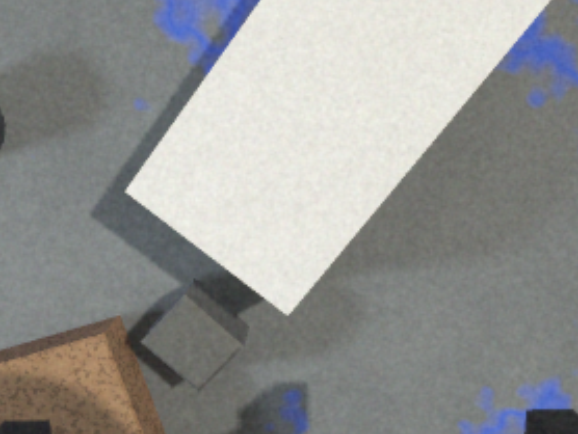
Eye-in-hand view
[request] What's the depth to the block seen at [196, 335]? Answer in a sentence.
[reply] Looking through the camera, the block seen at [196, 335] is about 20.7 cm away.
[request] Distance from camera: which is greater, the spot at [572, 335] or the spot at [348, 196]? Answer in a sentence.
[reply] Of the spot at [572, 335] and the spot at [348, 196], the one sitting further away is the spot at [572, 335].
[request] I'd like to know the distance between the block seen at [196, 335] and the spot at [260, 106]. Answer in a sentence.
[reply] The estimated distance from the spot at [260, 106] to the block seen at [196, 335] is 7.2 cm.
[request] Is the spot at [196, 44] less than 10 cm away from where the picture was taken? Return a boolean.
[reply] false
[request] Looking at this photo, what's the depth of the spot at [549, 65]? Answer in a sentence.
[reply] Seen from the camera, the spot at [549, 65] lies at a depth of 21.7 cm.
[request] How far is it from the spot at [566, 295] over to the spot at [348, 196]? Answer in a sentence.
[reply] A straight line from the spot at [566, 295] to the spot at [348, 196] would be 9.1 cm long.
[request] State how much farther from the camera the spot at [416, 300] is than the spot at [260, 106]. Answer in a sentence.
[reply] The spot at [416, 300] is farther from the camera than the spot at [260, 106] by 4.4 cm.
